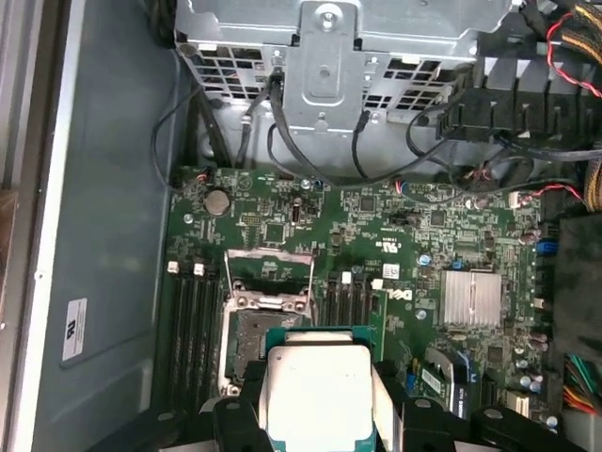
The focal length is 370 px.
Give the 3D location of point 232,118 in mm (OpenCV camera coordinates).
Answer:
(-59, -100, 333)

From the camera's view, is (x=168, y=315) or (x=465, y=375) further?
(x=168, y=315)

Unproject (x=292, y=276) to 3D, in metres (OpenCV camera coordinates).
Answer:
(-0.005, 0.037, 0.304)

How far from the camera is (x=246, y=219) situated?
308 mm

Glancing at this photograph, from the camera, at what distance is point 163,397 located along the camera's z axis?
298 millimetres

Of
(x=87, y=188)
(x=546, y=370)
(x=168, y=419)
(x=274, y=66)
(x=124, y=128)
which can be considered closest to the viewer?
(x=168, y=419)

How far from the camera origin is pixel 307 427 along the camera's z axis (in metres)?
0.153

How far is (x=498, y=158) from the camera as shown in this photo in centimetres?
29.0

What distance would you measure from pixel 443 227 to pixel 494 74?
119 mm

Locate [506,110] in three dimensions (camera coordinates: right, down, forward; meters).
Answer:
(0.132, -0.076, 0.234)

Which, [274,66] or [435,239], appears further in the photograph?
[435,239]

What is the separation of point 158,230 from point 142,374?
0.113 m

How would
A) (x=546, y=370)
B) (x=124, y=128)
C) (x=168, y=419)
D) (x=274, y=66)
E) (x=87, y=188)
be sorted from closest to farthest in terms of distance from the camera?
(x=168, y=419), (x=87, y=188), (x=124, y=128), (x=274, y=66), (x=546, y=370)

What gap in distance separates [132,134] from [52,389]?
0.152 metres

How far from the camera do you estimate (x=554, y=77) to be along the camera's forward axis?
0.769ft

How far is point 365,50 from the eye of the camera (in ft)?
0.773

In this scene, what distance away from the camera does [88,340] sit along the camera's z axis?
0.209 m

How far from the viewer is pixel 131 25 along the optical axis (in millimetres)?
227

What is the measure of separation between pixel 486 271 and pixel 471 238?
29mm

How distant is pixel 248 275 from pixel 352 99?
158mm

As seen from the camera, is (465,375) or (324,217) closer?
(465,375)

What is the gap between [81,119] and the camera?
7.07 inches

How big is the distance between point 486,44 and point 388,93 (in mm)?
77
